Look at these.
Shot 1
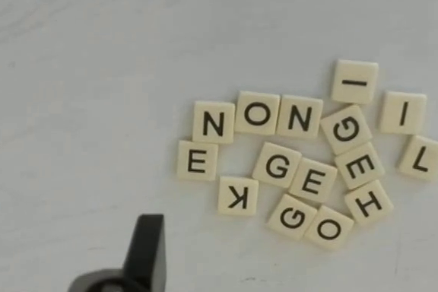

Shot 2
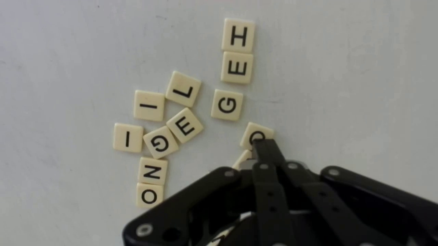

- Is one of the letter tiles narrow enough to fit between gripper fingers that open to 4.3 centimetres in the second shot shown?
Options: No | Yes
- Yes
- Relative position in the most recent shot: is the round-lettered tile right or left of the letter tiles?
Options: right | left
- right
